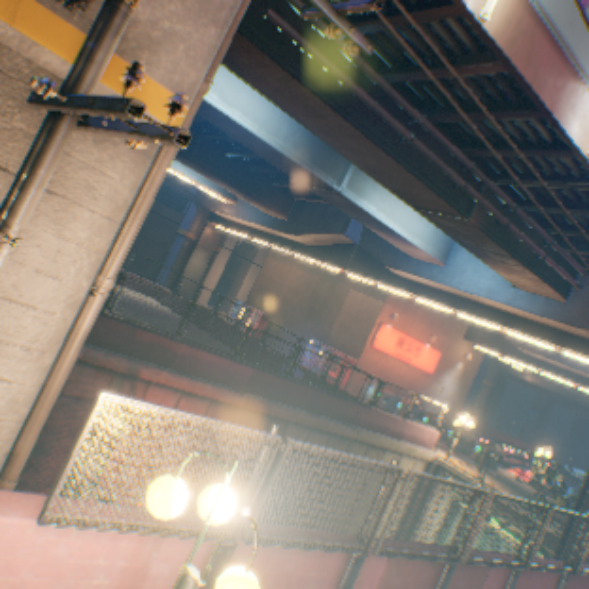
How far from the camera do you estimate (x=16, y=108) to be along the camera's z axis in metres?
5.54

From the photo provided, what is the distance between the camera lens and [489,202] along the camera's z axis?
1760cm

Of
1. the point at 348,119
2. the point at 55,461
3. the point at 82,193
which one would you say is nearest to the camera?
the point at 82,193

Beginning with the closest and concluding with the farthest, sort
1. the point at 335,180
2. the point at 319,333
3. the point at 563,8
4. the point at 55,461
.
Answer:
the point at 563,8 → the point at 55,461 → the point at 335,180 → the point at 319,333

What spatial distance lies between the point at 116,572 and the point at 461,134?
1313 cm

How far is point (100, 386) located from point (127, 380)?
771 millimetres

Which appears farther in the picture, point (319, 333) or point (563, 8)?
point (319, 333)

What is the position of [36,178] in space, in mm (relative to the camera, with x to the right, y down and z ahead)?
(-1805, -826, 4142)

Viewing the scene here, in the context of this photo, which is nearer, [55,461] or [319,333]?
[55,461]

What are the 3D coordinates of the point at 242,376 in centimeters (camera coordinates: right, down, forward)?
(-174, 264, 2034)

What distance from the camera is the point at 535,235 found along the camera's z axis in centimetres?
1956

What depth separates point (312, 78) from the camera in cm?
1253

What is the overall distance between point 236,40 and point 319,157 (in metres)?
8.83

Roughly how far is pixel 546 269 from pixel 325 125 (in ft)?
34.2

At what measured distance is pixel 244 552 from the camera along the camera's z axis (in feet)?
22.7

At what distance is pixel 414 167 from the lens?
15215 mm

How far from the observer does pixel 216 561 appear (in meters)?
6.56

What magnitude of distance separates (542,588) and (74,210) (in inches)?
455

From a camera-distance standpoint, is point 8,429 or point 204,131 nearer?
point 8,429

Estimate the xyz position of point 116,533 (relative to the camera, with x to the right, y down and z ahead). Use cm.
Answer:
(-167, 219, 577)

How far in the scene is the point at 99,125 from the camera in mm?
3996

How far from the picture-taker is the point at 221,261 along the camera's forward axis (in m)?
57.7

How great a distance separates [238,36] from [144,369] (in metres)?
9.93
